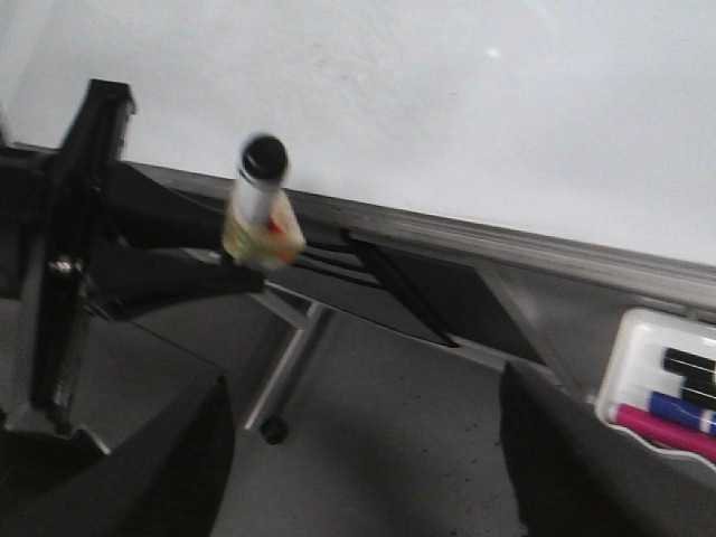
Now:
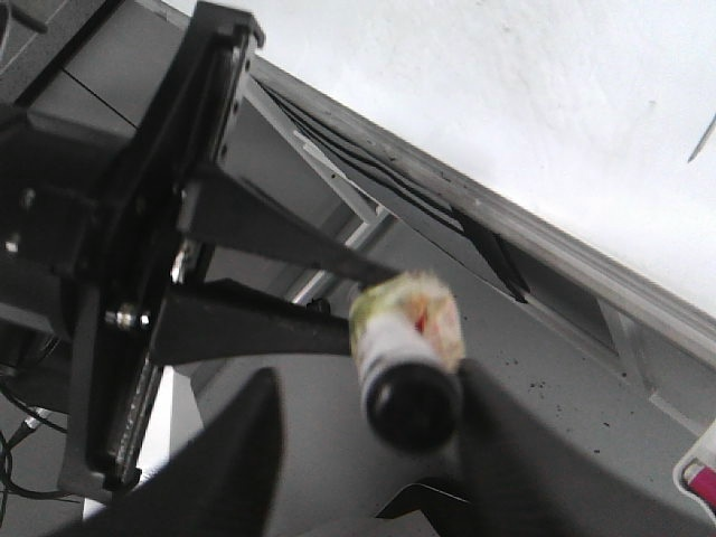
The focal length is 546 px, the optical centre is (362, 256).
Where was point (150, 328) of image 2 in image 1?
moved
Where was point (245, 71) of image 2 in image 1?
moved
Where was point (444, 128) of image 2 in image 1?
[323, 168]
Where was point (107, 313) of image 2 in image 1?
moved
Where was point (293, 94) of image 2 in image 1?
[197, 189]
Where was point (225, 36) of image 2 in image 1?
moved
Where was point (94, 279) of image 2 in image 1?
moved
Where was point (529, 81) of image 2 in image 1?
[372, 108]
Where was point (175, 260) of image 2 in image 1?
moved
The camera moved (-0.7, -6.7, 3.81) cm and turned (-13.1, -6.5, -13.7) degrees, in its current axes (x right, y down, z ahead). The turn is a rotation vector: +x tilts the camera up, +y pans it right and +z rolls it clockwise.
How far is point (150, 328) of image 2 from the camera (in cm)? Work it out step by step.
Same point in image 1: it moved, so can't triangulate
Depth ~ 17.1 cm
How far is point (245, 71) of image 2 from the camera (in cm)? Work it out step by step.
Same point in image 1: it moved, so can't triangulate
Depth ~ 18.4 cm
